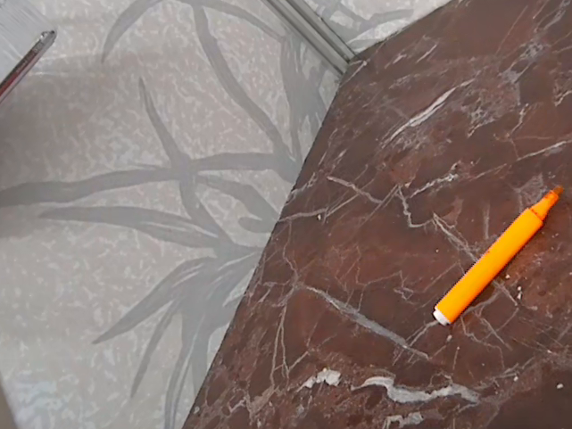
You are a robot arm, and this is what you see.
Question: From the camera's point of view, how much farther is the spot at <171, 375> than the spot at <499, 97>? (Unit: cm)
Answer: 20.1 centimeters

Question: Estimate the distance from the camera to the spot at <313, 191>. (Unit: cm)
Answer: 73.7 centimeters

Question: How far is the spot at <416, 162> located from the spot at <194, 136>? (Unit: cm)
Answer: 32.7 centimeters

Question: How far from the camera would you say the spot at <360, 285> is? (Unit: cm)
Answer: 54.6 centimeters

Question: How far away from the viewer does the spot at <458, 67> sit? (Unit: cm)
Answer: 62.6 centimeters

Question: Is the gap between the camera and the spot at <416, 162> smaller than 95 centimeters?
Answer: yep

